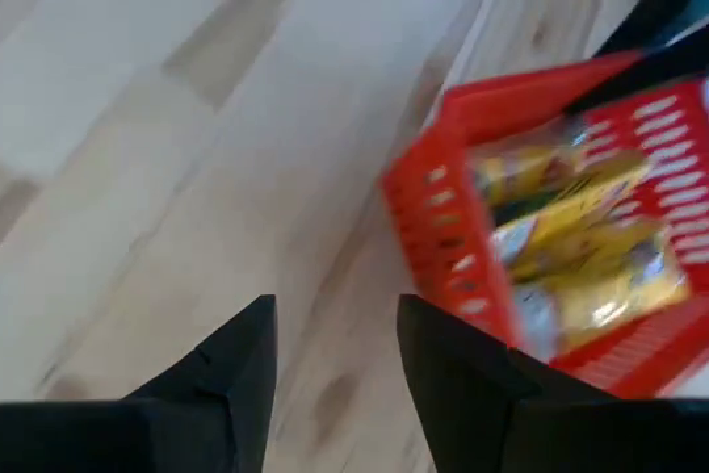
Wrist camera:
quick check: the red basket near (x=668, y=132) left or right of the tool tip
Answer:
Right
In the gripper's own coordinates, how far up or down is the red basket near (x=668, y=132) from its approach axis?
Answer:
Up 31 millimetres
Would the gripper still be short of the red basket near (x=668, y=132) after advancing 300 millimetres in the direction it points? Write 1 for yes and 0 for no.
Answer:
0
